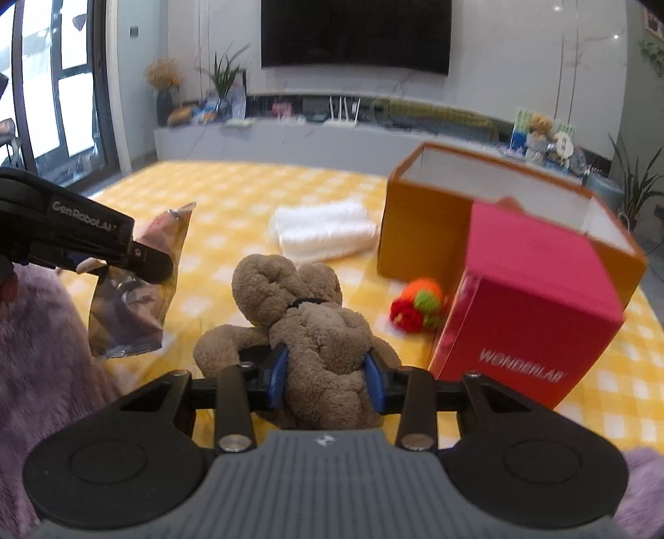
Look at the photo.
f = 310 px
nearer the camera? the brown plush bear at x=316, y=324 or the pack at x=137, y=290
Reply in plain English.
The brown plush bear, it seems.
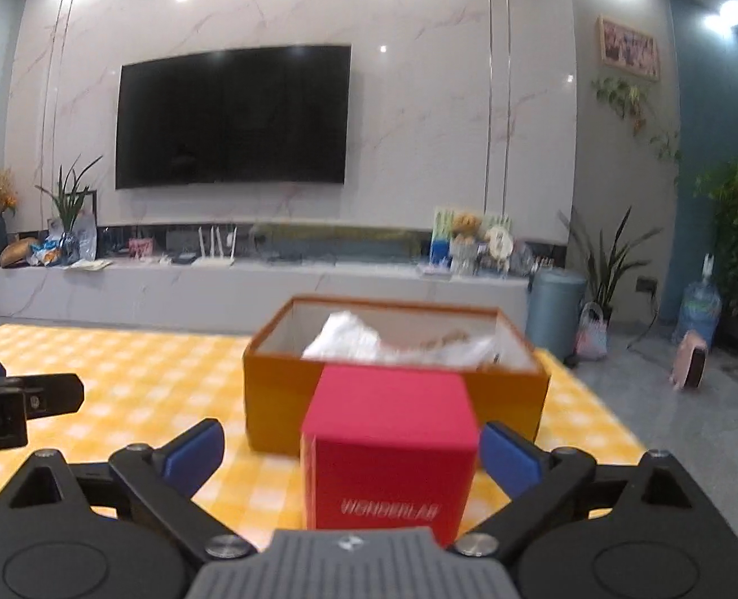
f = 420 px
nearer the camera? the spot at pixel x=270, y=203 or the open orange box at x=281, y=390
Reply in plain English.
The open orange box at x=281, y=390, it seems.
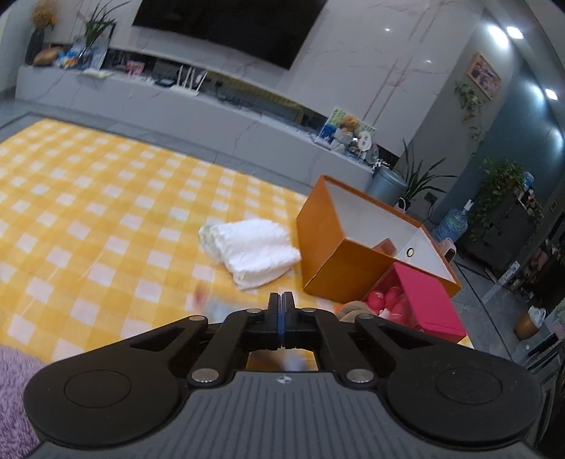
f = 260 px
nearer the camera? the folded white towel at x=252, y=249 or the spot at pixel x=133, y=46
Reply in plain English.
The folded white towel at x=252, y=249, it seems.
